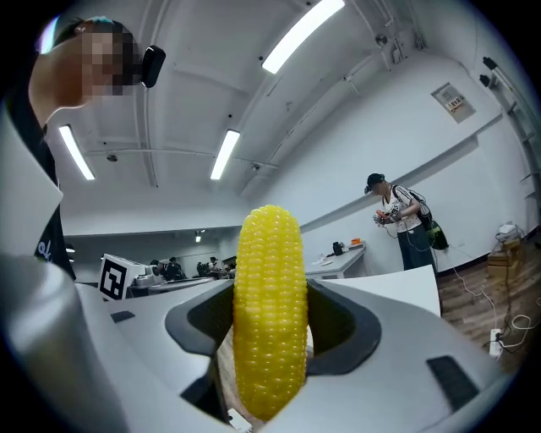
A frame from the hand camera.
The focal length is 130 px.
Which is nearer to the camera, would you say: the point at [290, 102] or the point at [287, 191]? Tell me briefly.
I'd say the point at [290, 102].
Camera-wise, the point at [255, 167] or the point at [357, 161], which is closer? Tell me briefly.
It's the point at [357, 161].
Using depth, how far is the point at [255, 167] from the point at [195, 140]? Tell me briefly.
About 134 cm.
